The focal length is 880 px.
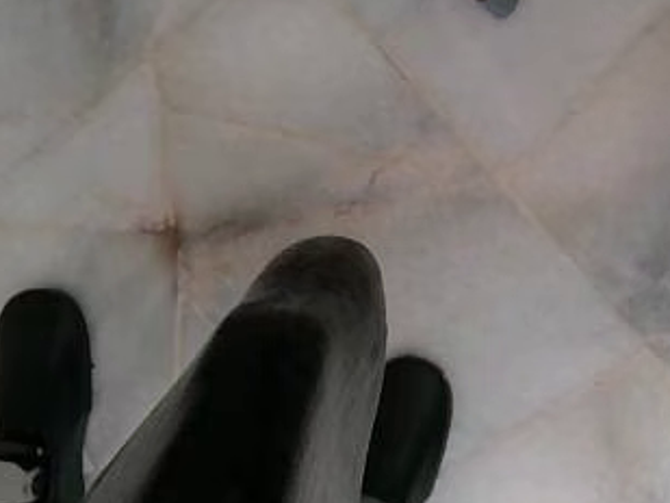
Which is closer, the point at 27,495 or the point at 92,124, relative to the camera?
the point at 27,495

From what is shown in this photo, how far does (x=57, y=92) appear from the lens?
0.73m

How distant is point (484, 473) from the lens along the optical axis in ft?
2.16

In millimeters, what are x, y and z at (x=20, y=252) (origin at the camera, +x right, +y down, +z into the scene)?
(-244, 0, 729)

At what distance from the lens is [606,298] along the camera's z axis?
2.129 feet

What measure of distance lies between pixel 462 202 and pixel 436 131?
60 mm

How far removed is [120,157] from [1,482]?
25.4 centimetres

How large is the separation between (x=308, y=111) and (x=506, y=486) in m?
0.33

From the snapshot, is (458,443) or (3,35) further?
(3,35)

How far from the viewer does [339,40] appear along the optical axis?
2.272 feet

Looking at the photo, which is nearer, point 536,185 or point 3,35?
point 536,185

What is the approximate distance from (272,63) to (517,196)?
22.1cm

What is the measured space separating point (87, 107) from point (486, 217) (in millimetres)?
331

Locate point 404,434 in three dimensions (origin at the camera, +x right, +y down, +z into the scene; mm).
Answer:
(53, 134, 642)

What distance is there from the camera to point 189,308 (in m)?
0.70

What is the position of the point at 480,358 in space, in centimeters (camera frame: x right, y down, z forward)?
(11.3, 8.2, 66.3)

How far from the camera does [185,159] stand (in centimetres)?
71.0

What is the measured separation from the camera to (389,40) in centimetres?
68.6

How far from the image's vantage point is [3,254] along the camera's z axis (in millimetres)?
731

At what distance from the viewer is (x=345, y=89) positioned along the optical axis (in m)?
0.69

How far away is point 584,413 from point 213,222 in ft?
1.06
